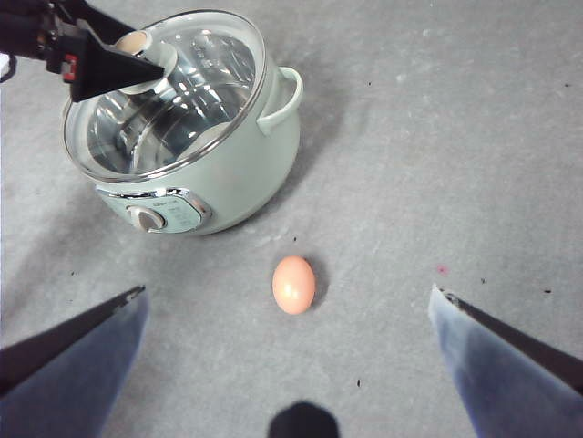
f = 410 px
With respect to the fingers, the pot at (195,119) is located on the left.
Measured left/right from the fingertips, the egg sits 0.4 centimetres to the left.
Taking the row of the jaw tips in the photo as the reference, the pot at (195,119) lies above it.
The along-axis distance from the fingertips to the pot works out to 42.5 centimetres.
